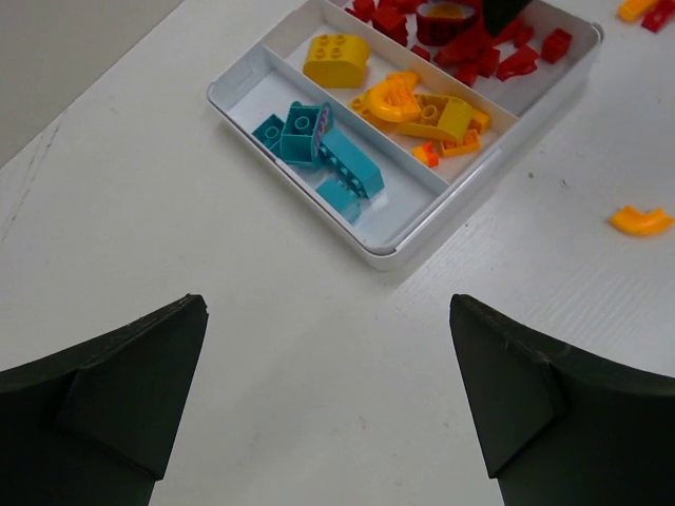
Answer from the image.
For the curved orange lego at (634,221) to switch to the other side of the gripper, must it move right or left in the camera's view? left
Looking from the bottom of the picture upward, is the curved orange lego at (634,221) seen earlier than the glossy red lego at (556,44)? yes
